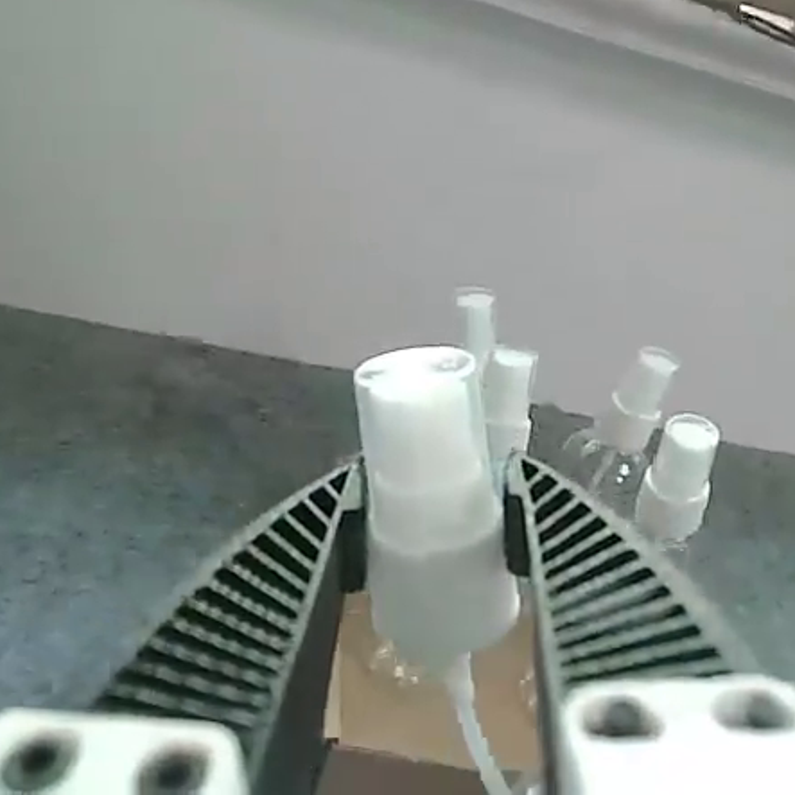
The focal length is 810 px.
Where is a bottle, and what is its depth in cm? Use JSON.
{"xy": [673, 490], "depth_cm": 26.7}
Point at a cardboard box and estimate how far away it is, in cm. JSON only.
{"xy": [399, 736], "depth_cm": 30.2}
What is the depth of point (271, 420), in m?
0.455
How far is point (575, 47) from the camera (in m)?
0.426
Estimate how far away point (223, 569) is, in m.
0.103
